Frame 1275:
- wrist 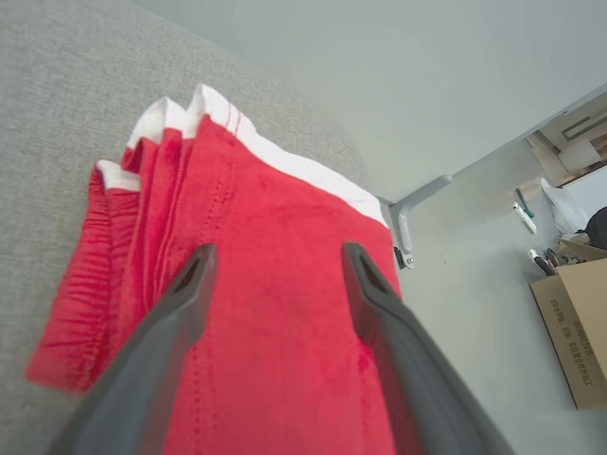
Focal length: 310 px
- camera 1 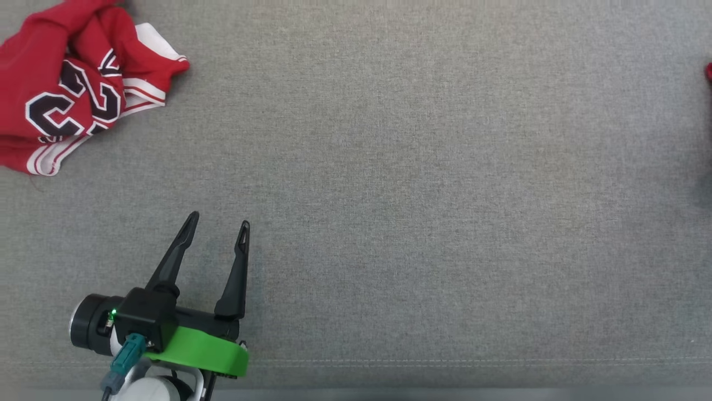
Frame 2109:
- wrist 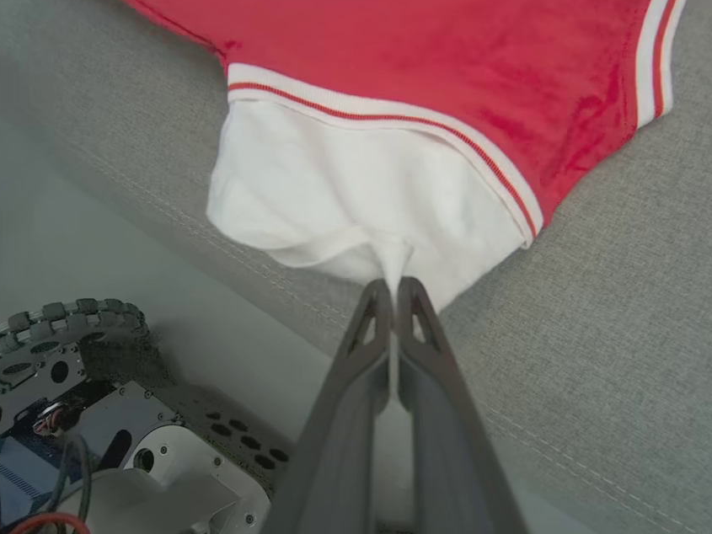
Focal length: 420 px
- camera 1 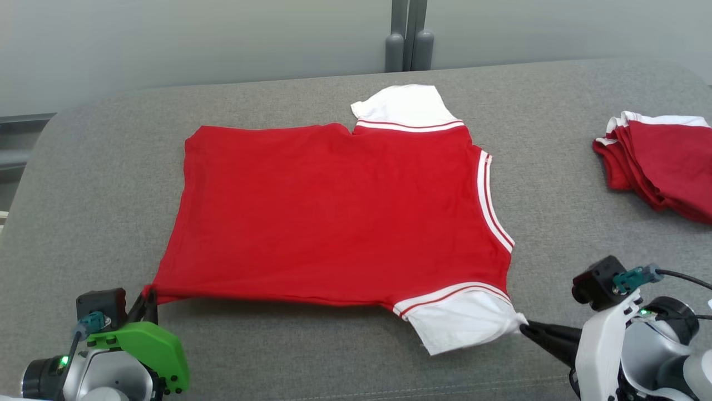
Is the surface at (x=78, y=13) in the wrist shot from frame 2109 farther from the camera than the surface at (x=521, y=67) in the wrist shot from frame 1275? no
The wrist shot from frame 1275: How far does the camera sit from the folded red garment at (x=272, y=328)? approximately 4.9 inches
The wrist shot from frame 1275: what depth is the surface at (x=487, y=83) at approximately 26.2 inches
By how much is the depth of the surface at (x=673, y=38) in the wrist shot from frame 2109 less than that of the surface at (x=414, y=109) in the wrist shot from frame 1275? 20.7 inches
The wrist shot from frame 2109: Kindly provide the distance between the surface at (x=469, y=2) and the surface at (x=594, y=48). approximately 2.3 inches
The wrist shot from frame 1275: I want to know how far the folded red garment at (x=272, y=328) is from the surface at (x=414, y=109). approximately 27.4 inches
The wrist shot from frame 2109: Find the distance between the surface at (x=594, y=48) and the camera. approximately 6.8 inches
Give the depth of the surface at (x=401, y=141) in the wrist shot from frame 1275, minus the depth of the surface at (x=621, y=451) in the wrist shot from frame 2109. 23.6 inches
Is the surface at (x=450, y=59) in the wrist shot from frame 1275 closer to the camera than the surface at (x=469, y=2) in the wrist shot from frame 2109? no
